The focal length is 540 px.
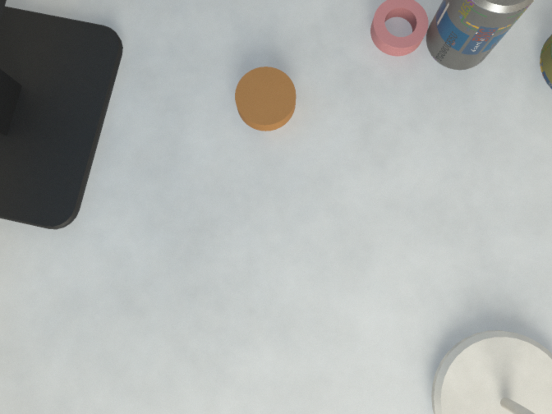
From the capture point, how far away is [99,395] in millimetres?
512

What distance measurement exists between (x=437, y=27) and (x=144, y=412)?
0.462 m

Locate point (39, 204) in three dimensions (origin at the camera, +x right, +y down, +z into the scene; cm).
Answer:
(-23.5, -0.2, 53.2)

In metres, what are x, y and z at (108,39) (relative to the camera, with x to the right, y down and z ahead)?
(-0.174, -0.175, 0.558)

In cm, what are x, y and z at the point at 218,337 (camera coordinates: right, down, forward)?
(-5.5, 12.6, 51.8)

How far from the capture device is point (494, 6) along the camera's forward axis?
17.19 inches

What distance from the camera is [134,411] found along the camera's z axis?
0.509 m

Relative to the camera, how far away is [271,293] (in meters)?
0.524

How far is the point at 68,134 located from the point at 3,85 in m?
0.074

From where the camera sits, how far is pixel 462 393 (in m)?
0.489

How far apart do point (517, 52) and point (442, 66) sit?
79 millimetres

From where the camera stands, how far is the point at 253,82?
1.759 ft

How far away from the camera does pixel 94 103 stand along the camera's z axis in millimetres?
547

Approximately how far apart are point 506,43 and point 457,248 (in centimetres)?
22.0

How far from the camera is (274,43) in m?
0.564

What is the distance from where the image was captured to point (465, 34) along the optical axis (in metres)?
0.484
